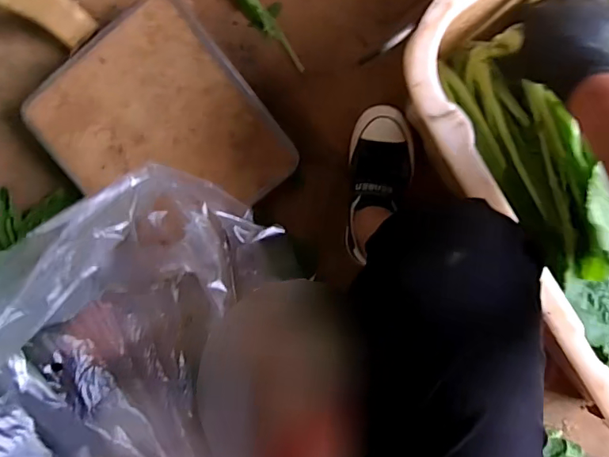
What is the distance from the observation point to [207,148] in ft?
2.383

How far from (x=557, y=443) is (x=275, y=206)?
62.0 cm

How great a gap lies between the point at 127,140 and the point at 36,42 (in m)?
0.288

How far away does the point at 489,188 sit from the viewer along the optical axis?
0.410 metres

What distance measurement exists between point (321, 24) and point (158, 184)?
442mm

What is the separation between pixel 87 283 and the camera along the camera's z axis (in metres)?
0.489

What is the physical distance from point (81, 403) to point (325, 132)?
506 millimetres

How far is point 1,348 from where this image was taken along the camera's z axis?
1.024 ft

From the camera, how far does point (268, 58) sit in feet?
2.505

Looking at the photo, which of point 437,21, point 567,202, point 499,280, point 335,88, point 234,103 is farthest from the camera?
point 335,88

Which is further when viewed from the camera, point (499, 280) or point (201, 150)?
point (201, 150)

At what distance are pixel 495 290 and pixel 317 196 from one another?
1.648ft

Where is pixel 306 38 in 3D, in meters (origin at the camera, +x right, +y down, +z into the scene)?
(0.004, -0.305, 0.739)

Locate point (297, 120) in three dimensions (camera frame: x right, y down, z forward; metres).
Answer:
(-0.011, -0.181, 0.778)

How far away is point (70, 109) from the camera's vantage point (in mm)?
722

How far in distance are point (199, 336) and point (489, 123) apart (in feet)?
1.344

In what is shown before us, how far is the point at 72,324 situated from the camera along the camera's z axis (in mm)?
492

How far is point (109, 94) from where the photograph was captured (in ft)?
2.374

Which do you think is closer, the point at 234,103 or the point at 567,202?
the point at 567,202

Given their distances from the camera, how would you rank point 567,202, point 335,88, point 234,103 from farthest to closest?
point 335,88 > point 234,103 > point 567,202

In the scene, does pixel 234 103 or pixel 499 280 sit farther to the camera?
pixel 234 103

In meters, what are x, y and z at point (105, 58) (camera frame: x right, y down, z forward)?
(-0.296, -0.257, 0.703)

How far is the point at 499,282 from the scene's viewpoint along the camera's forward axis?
31.0 centimetres
